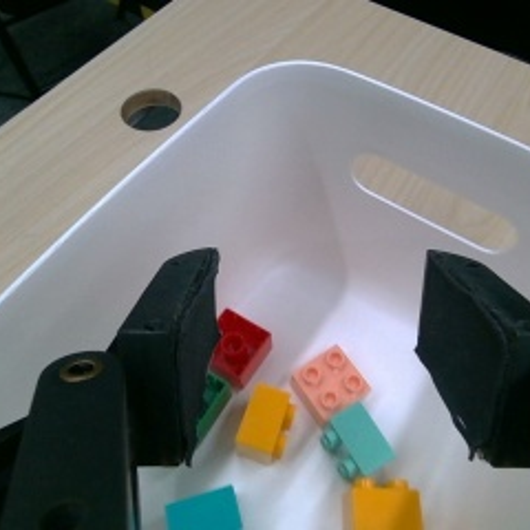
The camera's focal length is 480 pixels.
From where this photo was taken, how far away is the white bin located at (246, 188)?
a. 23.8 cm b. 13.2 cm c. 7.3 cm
a
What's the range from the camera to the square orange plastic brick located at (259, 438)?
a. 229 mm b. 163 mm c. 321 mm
a
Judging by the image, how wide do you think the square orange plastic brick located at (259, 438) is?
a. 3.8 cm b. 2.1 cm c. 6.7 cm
b
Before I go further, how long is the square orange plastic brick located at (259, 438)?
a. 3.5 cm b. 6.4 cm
a
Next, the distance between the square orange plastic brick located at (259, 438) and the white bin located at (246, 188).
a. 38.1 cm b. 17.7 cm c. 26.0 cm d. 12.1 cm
d
